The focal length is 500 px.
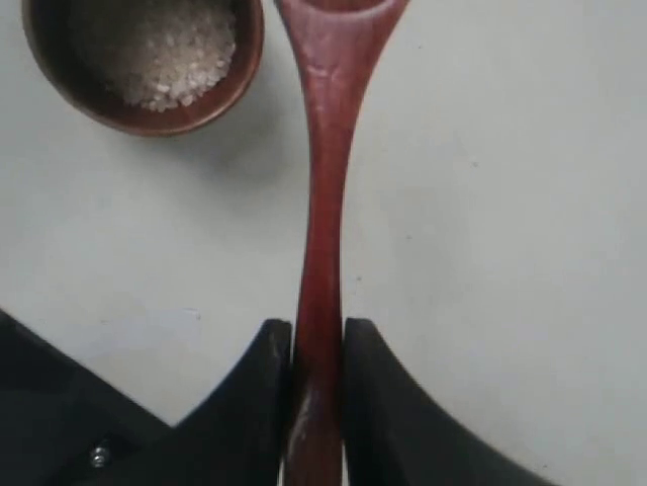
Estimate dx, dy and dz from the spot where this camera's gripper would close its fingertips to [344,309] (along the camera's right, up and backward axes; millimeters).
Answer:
(14, -19, -172)

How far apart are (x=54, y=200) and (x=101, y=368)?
9.2 centimetres

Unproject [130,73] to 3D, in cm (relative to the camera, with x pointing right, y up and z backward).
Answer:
(-7.2, 5.6, -19.0)

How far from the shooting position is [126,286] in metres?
0.25

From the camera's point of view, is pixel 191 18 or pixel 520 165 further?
pixel 520 165

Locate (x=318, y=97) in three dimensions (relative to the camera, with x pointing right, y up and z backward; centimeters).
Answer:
(-0.1, 2.5, -10.0)

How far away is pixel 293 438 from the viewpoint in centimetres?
9.9

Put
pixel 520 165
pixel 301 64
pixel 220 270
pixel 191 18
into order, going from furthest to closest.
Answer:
1. pixel 520 165
2. pixel 220 270
3. pixel 191 18
4. pixel 301 64

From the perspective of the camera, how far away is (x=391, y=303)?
0.984 ft

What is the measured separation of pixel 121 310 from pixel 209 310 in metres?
0.04

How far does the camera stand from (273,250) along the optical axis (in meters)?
0.27

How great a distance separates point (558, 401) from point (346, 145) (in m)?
0.35

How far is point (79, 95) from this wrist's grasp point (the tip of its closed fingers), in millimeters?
112

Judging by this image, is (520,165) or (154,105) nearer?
(154,105)

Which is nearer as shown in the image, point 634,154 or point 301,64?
point 301,64

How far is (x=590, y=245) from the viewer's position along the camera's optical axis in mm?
331

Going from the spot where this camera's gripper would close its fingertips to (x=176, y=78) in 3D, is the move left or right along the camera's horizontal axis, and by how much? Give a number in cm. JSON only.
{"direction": "left", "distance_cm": 5.5}

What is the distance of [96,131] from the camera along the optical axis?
0.22 metres

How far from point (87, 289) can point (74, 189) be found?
0.166 feet

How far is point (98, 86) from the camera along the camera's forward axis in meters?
0.19

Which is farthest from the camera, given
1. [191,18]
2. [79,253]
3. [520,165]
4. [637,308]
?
[637,308]

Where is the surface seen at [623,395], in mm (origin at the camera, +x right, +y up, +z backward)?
(235, -135, -392)

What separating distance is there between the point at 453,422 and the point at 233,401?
3.4 cm

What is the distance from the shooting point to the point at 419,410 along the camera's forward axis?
79 millimetres

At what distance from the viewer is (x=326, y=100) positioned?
3.93 inches

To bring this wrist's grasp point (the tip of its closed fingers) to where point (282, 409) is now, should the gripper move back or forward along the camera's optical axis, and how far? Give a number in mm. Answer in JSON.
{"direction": "back", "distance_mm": 27}

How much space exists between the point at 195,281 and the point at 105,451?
3.65 inches
